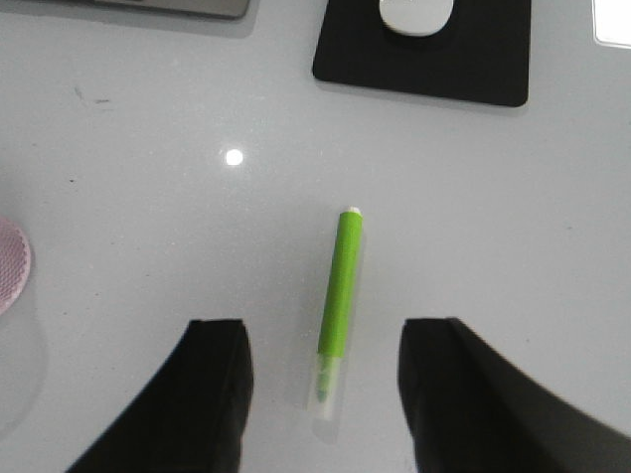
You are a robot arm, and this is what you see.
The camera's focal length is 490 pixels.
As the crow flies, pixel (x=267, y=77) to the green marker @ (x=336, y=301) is 19 centimetres.
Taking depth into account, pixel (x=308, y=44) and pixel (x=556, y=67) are 19 centimetres apart.
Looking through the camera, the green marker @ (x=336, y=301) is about 31 centimetres away.
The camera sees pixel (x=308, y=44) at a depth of 39 centimetres.
